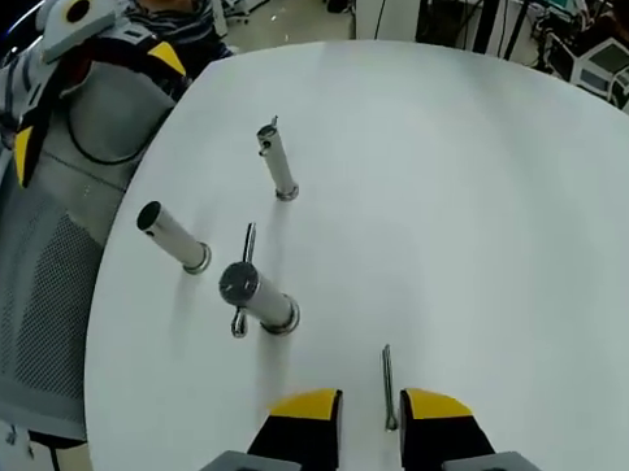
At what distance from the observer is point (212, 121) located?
286mm

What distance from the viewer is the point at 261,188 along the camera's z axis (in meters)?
0.220

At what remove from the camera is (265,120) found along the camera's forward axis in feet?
0.879

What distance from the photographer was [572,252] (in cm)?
15.4

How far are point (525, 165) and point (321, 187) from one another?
196 millimetres

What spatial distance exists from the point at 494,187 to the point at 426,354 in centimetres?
15.0

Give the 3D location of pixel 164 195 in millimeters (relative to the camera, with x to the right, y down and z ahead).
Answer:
(-147, -43, 239)

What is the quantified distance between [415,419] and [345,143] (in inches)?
8.50

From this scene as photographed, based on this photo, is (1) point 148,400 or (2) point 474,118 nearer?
(1) point 148,400

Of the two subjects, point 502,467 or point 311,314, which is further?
point 311,314

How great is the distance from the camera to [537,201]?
0.182 meters

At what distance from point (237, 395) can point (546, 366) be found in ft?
0.678

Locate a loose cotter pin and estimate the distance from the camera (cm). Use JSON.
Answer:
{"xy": [389, 387], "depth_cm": 13.5}

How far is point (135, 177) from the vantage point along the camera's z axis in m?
0.268

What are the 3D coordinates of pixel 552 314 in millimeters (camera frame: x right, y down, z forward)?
(168, 52, 135)

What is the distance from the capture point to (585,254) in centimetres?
15.1

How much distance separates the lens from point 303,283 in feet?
0.575
